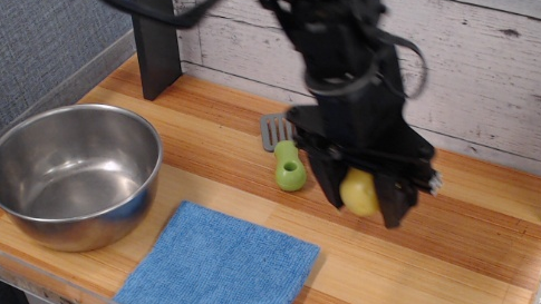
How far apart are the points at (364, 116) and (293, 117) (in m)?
0.058
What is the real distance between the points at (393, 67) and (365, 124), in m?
0.035
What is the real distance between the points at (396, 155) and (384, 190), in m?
0.029
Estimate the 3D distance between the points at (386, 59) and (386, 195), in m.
0.078
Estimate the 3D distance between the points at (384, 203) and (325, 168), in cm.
4.4
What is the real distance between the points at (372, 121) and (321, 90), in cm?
4.2
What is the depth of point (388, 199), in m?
0.395
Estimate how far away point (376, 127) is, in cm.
38.3
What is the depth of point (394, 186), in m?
0.383
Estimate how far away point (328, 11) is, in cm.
33.4
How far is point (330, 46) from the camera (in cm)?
33.7
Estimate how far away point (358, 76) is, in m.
0.349
